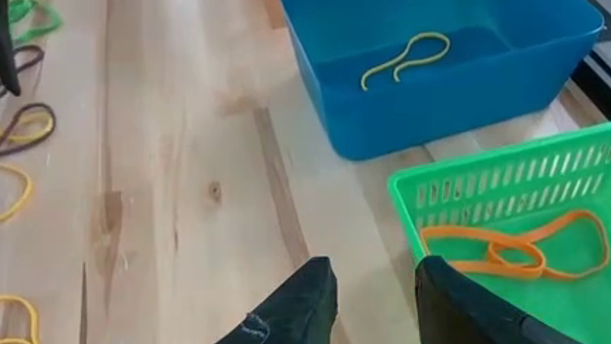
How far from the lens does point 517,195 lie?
0.25m

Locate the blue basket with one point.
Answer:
(453, 34)

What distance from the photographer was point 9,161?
1.124ft

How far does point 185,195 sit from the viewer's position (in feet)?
1.01

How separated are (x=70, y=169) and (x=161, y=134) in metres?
0.07

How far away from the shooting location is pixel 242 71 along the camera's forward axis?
1.252ft

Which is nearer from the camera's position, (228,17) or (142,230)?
(142,230)

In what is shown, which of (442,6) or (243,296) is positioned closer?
(243,296)

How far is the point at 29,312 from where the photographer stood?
26.4 centimetres

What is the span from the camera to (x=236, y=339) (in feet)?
0.22

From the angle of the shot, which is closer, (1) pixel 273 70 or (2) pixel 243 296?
(2) pixel 243 296

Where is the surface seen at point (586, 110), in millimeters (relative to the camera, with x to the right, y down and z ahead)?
(200, -44, 318)

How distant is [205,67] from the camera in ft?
1.28

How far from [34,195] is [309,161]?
0.18 metres

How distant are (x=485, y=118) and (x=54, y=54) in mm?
362

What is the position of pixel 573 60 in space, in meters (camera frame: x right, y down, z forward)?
(0.168, -0.070, 0.281)

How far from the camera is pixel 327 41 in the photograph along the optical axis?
0.37m

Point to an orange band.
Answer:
(517,249)

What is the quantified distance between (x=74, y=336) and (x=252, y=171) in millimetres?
141
